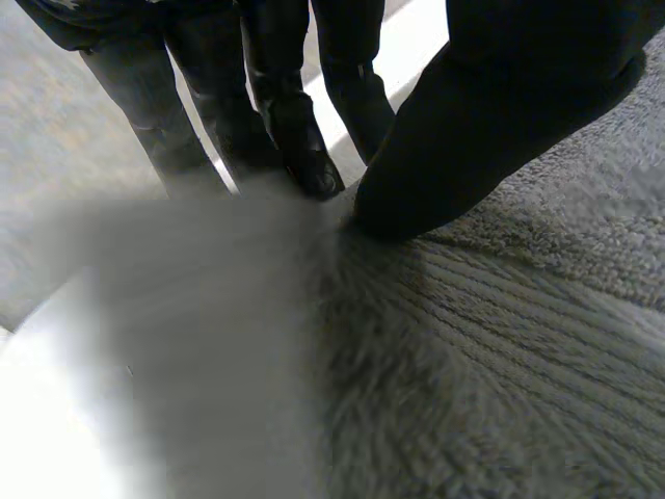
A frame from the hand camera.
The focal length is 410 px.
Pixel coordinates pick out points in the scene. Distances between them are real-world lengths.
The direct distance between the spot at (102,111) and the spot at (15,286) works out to 28.1 centimetres.
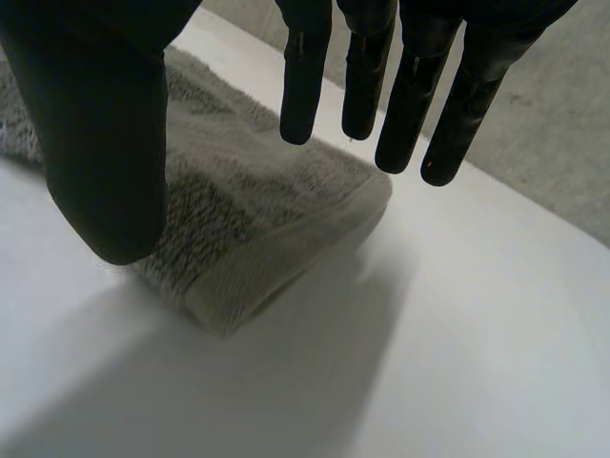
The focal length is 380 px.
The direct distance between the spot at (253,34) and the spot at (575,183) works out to 56.3 centimetres.
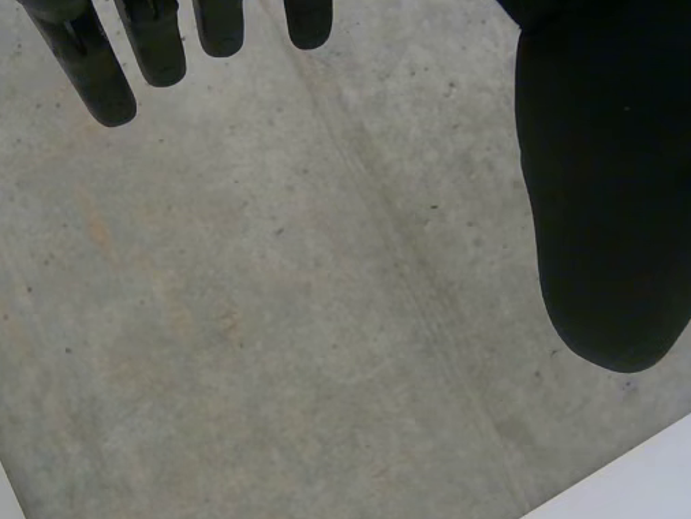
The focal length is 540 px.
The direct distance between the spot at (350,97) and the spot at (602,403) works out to 55.8 centimetres.
